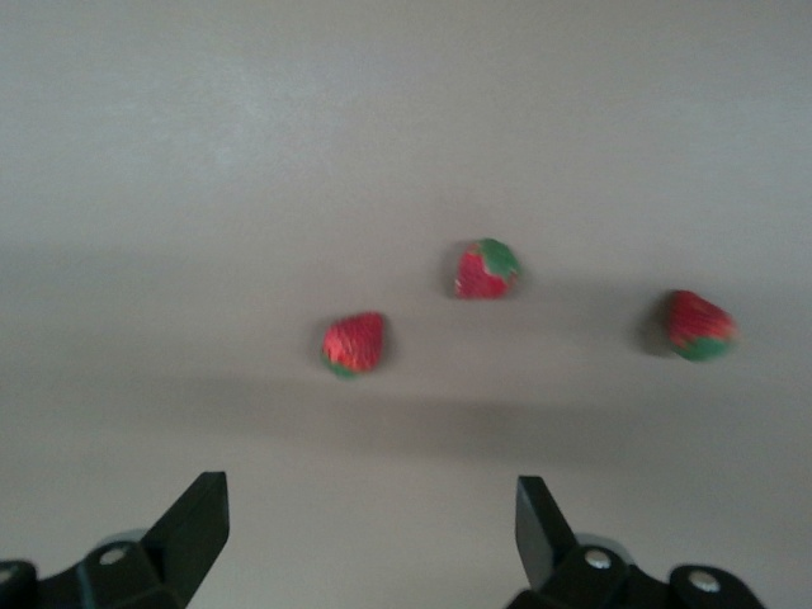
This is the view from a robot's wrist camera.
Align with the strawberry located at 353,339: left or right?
The strawberry located at 353,339 is positioned to the gripper's left.
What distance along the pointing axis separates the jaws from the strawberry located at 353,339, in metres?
Only counting the approach direction, the strawberry located at 353,339 is forward of the fingertip plane by 0.099 metres.
